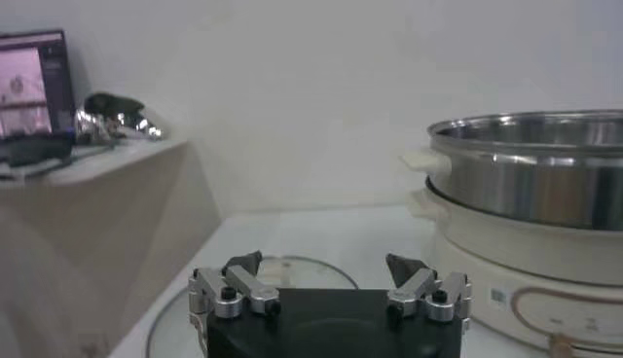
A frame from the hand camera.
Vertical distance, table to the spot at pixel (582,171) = 20.1 cm.
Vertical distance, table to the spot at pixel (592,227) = 15.4 cm.
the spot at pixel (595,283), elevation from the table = 9.9 cm.
